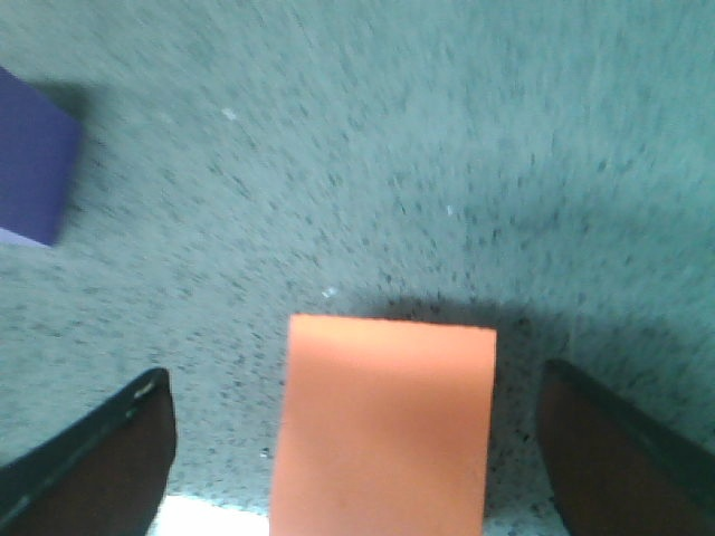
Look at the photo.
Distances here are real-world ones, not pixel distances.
1. Calculate the distance from pixel [472, 123] to pixel [314, 385].
5.4 inches
2. Pixel [314, 385] — depth?
6.1 inches
3. What is the Euclidean distance between pixel [39, 308] and pixel [389, 480]?
7.2 inches
4. What's the z-distance of pixel [389, 480] from the camera?
5.7 inches
5. Work out whether pixel [642, 354] or pixel [236, 241] is the more distant one.
pixel [236, 241]
6. Give me the range from the camera to pixel [39, 308].
9.7 inches
7. Is pixel [472, 123] in excess of 4 inches from the lens?
yes
